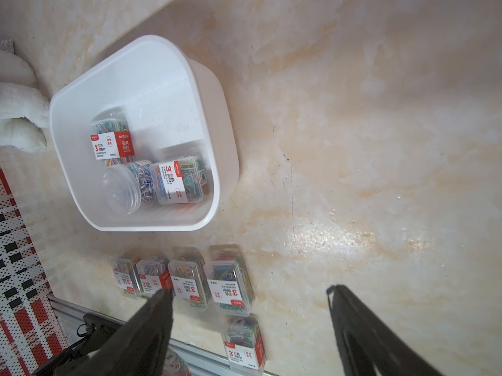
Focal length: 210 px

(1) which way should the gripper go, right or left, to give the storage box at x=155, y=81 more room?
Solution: right
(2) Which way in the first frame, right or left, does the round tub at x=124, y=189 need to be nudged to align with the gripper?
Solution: right
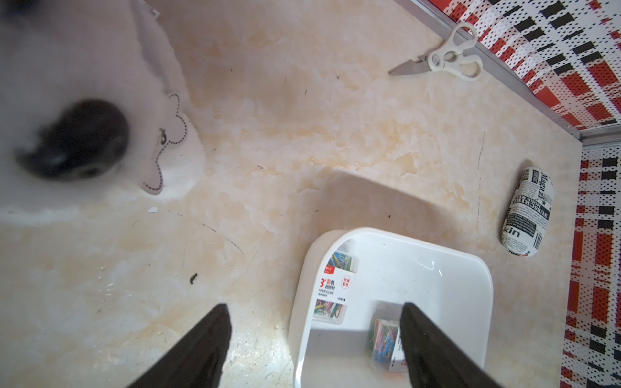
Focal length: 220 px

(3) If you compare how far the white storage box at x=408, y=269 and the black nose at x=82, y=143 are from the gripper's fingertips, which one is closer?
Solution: the black nose
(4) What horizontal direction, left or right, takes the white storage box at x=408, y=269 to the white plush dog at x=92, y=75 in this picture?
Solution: left
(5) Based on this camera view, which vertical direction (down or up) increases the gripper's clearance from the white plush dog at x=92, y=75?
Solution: down
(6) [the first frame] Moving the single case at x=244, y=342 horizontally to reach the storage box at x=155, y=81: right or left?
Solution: left
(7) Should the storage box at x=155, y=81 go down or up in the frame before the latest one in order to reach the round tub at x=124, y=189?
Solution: down
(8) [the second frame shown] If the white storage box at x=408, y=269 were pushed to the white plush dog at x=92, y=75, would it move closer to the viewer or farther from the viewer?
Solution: closer
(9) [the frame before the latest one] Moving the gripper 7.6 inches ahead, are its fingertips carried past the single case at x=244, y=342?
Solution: yes
